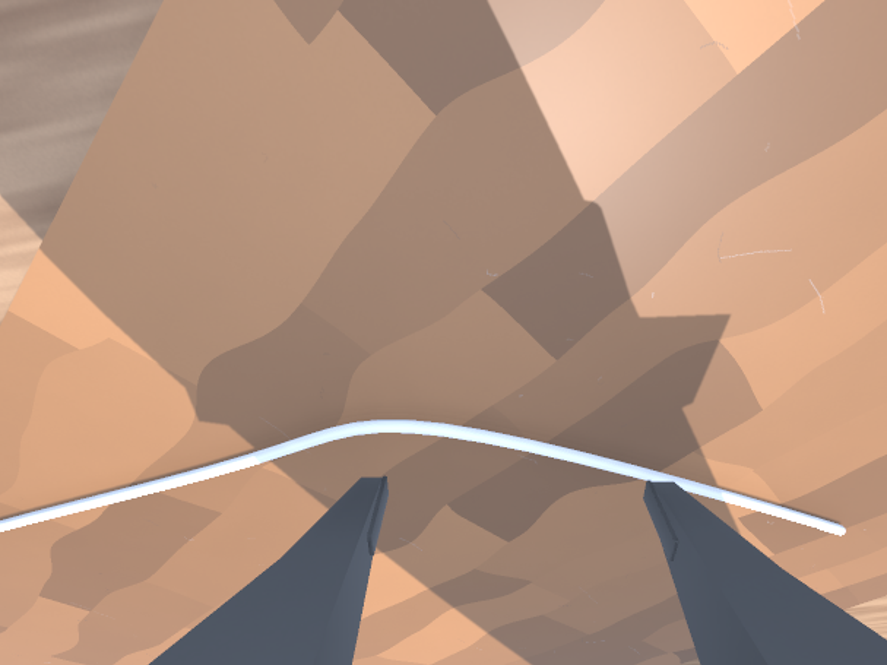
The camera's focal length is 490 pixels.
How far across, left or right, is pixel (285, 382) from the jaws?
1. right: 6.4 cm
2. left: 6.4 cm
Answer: 2
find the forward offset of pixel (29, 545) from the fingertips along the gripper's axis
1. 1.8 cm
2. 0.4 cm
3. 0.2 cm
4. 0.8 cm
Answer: 1
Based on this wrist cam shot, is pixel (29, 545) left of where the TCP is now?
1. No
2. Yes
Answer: 2
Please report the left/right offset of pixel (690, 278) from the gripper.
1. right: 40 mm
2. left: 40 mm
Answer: 1
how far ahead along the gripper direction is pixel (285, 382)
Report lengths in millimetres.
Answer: 9 mm
